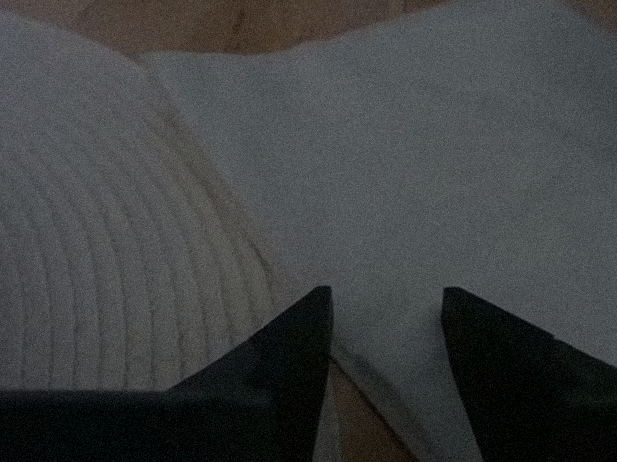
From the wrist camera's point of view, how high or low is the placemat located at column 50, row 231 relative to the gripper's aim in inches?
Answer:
up: 0.7
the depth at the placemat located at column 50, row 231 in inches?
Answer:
4.4
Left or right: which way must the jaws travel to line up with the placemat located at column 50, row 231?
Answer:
left
